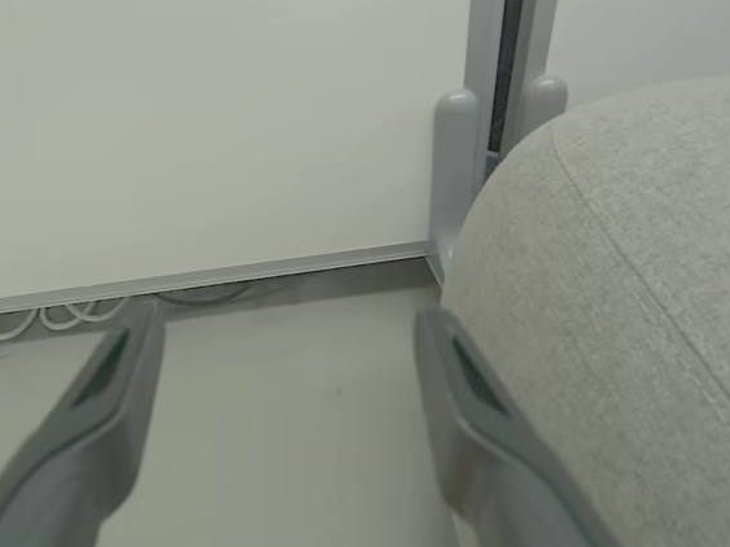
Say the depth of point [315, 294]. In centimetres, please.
73.1 cm
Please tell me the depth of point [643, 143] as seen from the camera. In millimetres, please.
277 mm
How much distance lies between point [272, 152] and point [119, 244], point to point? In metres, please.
0.178 m
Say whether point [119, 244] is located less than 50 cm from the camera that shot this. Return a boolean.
false
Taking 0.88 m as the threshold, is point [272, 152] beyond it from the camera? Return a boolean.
false
